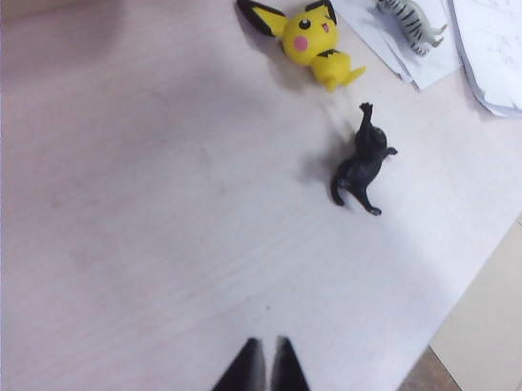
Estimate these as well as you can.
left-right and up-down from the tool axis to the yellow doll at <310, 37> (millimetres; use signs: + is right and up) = 6, 31
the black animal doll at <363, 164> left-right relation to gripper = right
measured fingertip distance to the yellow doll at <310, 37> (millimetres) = 191
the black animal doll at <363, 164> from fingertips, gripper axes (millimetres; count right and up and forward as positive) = 35, -29, 148
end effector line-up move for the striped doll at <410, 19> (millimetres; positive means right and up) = 76, 29
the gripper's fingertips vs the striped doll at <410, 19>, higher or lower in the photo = lower
